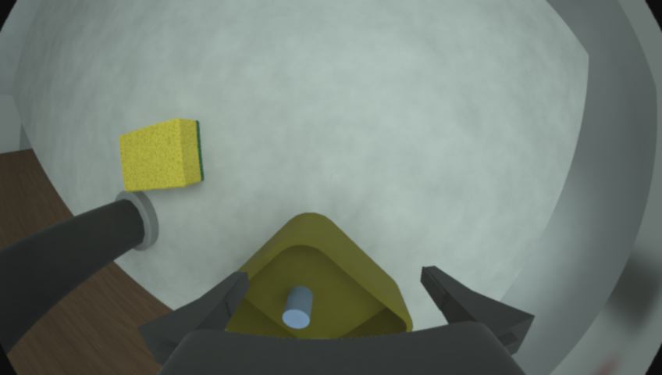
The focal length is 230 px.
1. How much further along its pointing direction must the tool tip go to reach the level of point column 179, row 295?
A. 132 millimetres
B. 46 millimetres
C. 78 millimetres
A. 132 millimetres
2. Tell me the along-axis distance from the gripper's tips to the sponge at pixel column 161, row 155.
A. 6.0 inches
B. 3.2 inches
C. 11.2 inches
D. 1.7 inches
B. 3.2 inches
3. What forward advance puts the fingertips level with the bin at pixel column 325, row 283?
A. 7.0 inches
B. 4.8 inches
B. 4.8 inches
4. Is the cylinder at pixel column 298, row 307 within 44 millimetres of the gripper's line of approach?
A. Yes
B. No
B. No
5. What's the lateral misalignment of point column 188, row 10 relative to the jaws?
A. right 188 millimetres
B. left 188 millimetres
B. left 188 millimetres
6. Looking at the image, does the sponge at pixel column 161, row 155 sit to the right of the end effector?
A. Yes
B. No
B. No
